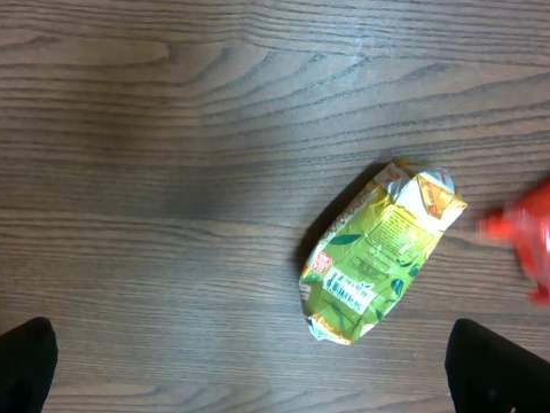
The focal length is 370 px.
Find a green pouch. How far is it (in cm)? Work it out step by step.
Location: (380, 252)
Opposite edges: (313, 334), (430, 170)
Size in the image = sqrt((430 - 313)**2 + (334 - 170)**2) = 201 px
Actual size ~ 13.8 cm
Distance = focal length * actual size / size in the image = 370 * 13.8 / 201 = 25.4 cm
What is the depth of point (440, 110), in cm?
25.9
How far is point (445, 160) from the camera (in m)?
0.271
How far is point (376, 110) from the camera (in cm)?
25.9
